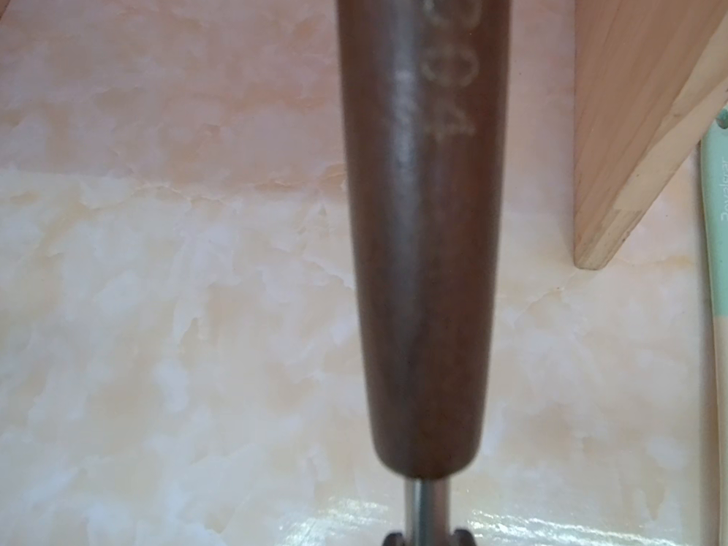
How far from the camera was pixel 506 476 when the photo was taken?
0.207 metres

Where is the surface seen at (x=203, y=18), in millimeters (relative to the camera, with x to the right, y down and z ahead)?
(-101, -153, 335)

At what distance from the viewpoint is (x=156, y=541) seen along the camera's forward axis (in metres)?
0.223

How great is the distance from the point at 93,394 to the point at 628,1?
28.8 cm

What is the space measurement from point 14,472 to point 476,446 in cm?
25.4

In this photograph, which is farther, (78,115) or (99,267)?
(78,115)

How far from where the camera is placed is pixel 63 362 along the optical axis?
261 mm

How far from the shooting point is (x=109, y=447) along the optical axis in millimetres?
241

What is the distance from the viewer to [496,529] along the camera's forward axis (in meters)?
0.201

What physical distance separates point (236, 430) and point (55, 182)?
6.94 inches

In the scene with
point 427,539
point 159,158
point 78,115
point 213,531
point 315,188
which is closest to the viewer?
point 427,539

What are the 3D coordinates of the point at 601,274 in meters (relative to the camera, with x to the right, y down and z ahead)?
(0.120, 0.001, 0.233)

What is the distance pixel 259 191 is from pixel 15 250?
133 millimetres

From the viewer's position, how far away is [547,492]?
0.202m

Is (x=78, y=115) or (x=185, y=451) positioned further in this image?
(x=78, y=115)

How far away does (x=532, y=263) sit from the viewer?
0.241 meters

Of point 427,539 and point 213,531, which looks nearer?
point 427,539

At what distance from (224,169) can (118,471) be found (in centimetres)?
15.2

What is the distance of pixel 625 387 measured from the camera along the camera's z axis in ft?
0.695

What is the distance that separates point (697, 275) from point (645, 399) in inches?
2.62

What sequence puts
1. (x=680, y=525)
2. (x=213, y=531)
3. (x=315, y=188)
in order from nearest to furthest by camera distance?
(x=680, y=525) < (x=213, y=531) < (x=315, y=188)

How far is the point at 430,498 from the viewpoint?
0.238ft

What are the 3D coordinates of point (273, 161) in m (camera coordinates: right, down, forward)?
(-0.049, -0.059, 0.286)
